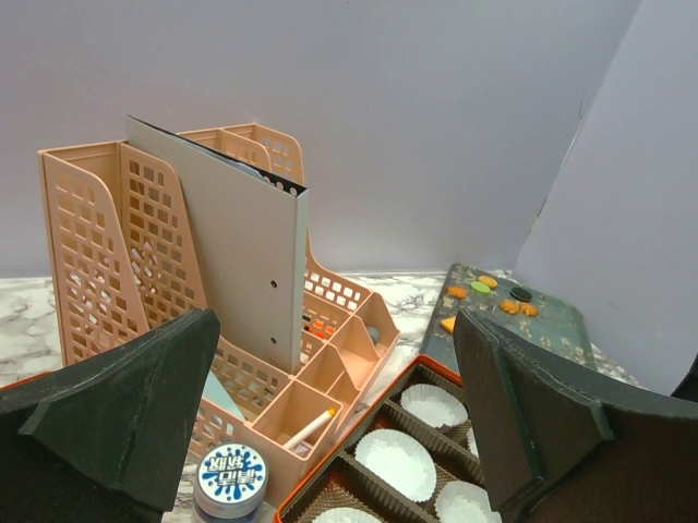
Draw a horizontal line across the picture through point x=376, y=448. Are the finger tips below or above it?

above

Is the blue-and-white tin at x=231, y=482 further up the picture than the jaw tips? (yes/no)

no

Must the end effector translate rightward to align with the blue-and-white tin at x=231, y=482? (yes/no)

no

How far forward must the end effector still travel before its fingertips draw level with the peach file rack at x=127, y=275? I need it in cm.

around 16.6 centimeters

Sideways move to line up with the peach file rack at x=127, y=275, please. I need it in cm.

left by 20.2 centimeters

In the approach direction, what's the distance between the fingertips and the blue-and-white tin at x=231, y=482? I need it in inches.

around 0.5 inches

